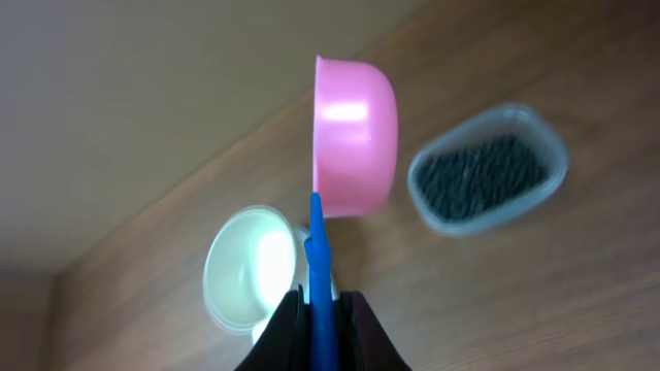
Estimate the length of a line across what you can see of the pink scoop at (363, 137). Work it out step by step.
Real span ≈ 3.8 cm
Opposite edges: (313, 136), (397, 138)
Span in the image = √((397 - 313)² + (138 - 136)²) = 84 px
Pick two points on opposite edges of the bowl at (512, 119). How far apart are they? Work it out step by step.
Real span ≈ 12.6 cm
Opposite edges: (463, 122), (511, 218)
Span in the image = √((511 - 463)² + (218 - 122)²) = 107 px
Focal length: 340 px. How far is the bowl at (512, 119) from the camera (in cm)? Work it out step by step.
Depth = focal length · real span / span in the image = 340 · 12.6 / 107 = 40.0 cm
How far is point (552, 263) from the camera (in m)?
0.377
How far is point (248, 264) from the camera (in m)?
0.537
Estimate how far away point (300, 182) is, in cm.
60.3
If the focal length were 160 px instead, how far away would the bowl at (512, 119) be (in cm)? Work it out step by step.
Depth = focal length · real span / span in the image = 160 · 12.6 / 107 = 18.8 cm
